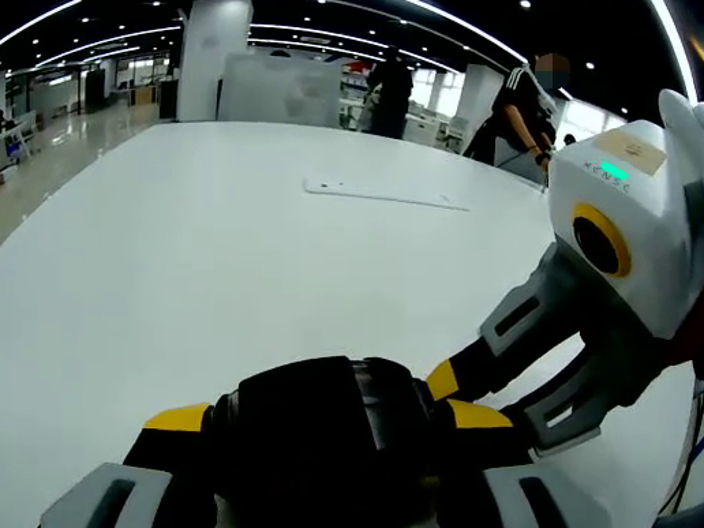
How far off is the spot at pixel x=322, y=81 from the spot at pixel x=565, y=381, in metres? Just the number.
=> 1.127
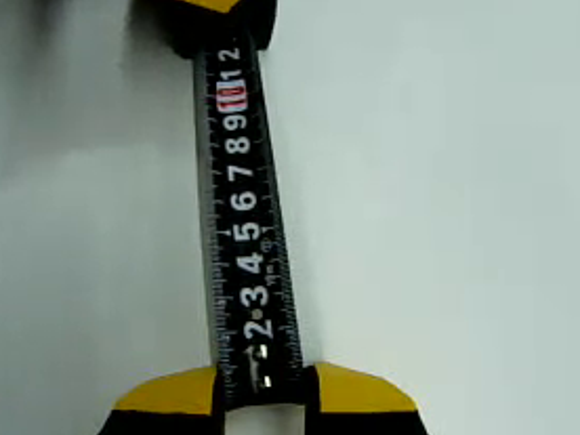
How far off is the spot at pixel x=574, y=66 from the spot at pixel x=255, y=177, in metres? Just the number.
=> 0.166
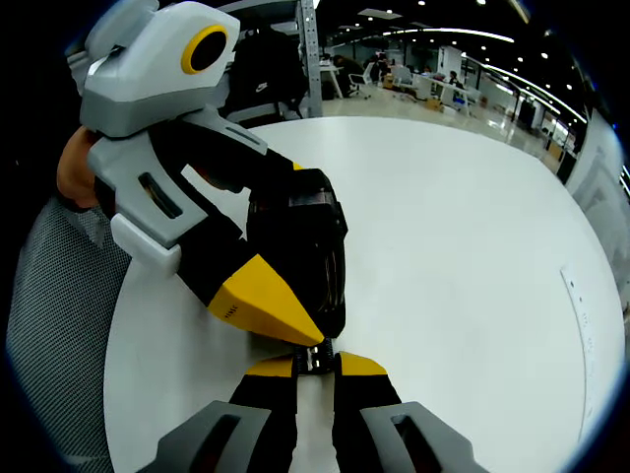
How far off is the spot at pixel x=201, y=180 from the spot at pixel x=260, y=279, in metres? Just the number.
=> 0.290
